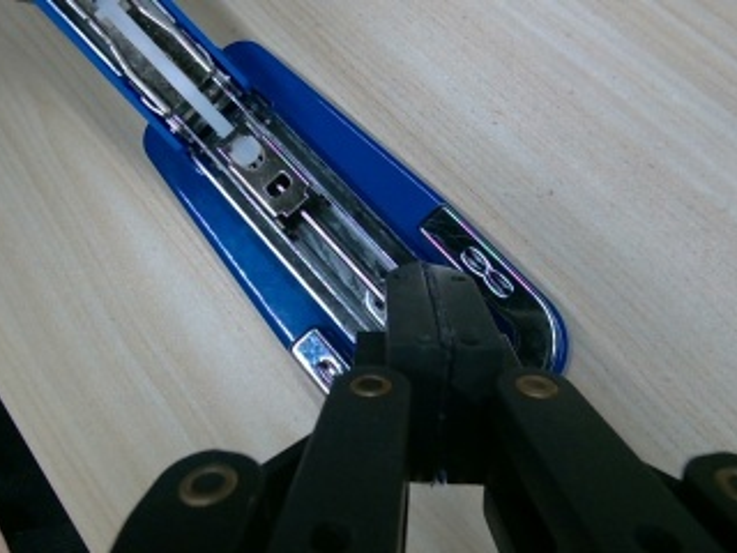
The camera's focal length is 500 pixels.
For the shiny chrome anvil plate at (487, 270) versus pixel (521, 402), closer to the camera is pixel (521, 402).
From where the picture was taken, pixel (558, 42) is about 14 cm away.
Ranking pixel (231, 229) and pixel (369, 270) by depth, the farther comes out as pixel (231, 229).
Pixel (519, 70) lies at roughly 14 cm from the camera.
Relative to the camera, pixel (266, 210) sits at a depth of 15 cm.
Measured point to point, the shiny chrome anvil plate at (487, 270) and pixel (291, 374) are 6 cm apart.
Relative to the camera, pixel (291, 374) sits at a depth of 14 cm.
